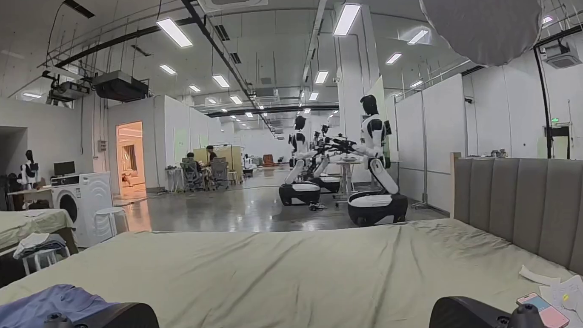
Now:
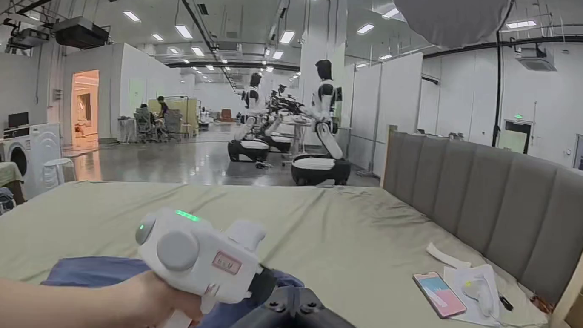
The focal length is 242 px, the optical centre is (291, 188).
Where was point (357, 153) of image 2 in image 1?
[409, 186]
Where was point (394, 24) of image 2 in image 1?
[421, 49]
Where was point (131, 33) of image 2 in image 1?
[169, 86]
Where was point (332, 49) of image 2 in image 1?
[368, 83]
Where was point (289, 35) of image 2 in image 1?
[323, 75]
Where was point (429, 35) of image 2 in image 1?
[475, 56]
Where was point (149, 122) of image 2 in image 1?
[196, 171]
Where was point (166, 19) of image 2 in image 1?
[202, 70]
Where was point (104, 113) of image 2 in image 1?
[150, 163]
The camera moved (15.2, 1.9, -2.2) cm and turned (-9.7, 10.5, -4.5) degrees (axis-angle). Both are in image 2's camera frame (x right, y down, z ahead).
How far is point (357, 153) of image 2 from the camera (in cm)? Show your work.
Same point in image 1: (409, 186)
Lens distortion: too large to triangulate
Estimated depth ≈ 427.4 cm
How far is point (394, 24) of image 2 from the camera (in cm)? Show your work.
Same point in image 1: (421, 49)
Lens distortion: too large to triangulate
Estimated depth ≈ 700.4 cm
